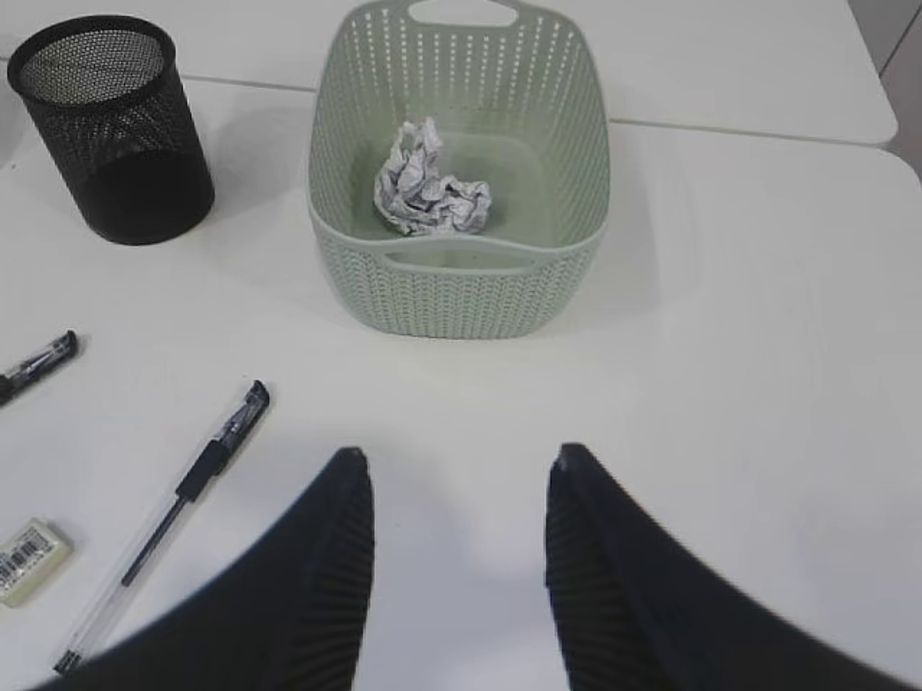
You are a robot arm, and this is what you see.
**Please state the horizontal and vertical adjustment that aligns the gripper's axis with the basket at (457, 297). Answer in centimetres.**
0.4 cm right and 6.2 cm down

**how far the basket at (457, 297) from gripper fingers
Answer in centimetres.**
23.2 cm

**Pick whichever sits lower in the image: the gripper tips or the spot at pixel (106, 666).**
the spot at pixel (106, 666)

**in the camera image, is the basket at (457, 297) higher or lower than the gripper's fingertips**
higher

